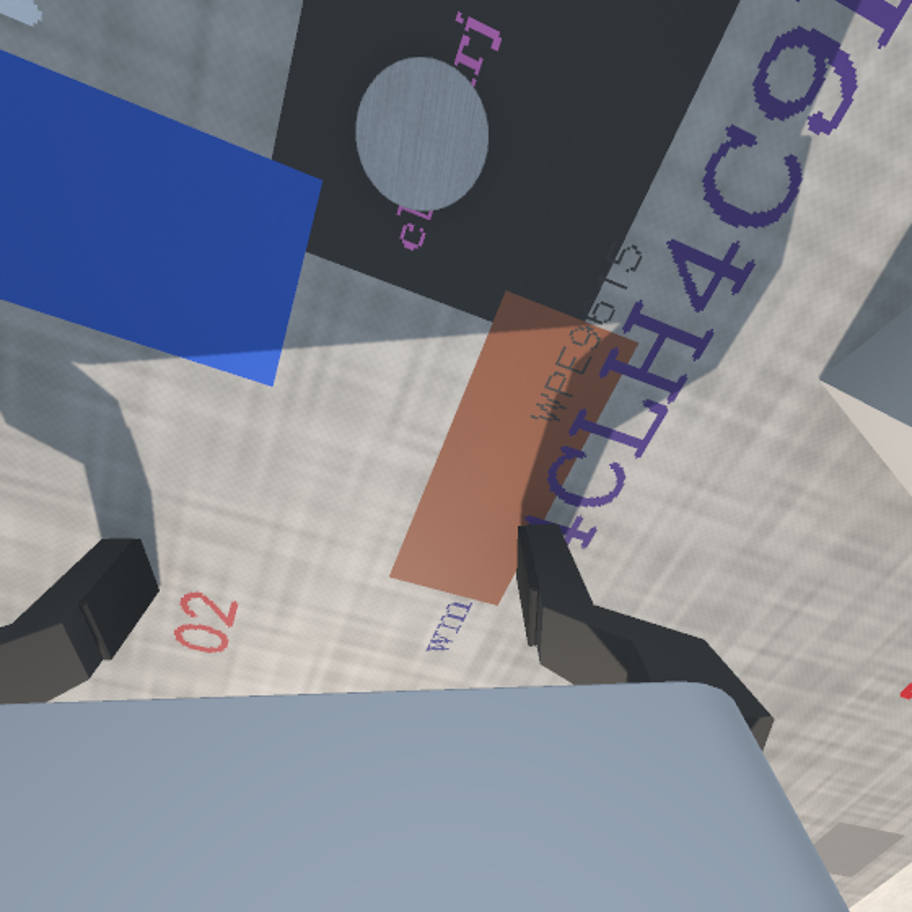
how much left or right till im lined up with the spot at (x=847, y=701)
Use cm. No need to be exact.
right by 16

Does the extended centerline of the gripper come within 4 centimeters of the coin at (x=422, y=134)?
no

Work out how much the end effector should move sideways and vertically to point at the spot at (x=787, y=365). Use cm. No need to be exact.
right by 11 / up by 5

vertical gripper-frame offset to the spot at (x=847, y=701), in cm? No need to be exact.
down by 7

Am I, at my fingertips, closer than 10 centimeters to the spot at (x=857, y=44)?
no

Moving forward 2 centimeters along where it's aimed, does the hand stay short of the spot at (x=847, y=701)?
no

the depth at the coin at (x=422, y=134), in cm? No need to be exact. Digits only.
10

